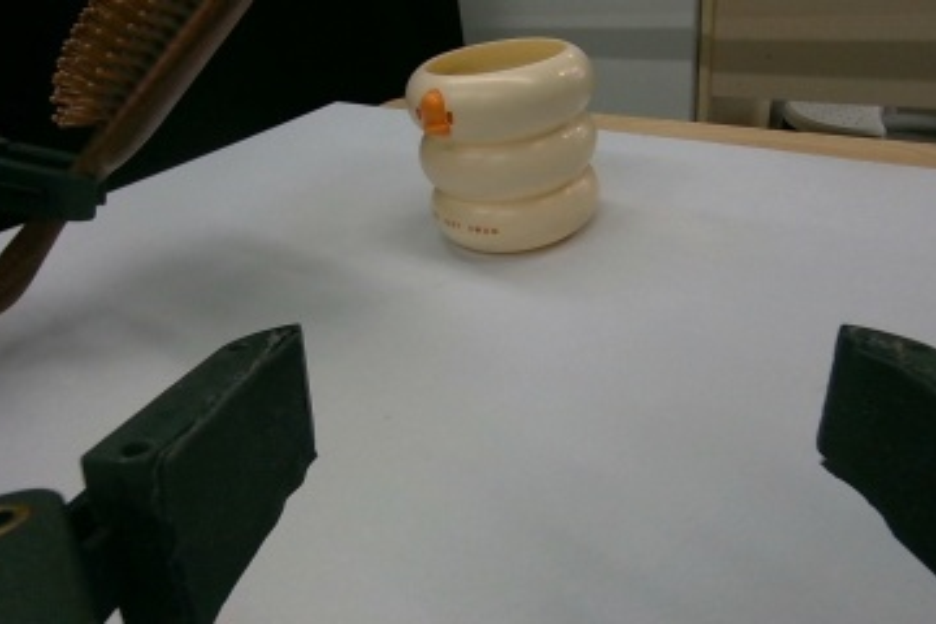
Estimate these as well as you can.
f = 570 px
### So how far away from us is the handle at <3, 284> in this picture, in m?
The handle at <3, 284> sits about 0.290 metres away.

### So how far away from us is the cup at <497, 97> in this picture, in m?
The cup at <497, 97> sits about 0.270 metres away.

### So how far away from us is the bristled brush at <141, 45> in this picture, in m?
The bristled brush at <141, 45> sits about 0.247 metres away.

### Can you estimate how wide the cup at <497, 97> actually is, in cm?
Somewhere near 9.6 centimetres.

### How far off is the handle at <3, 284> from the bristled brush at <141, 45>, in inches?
About 5.9 inches, straight-line.

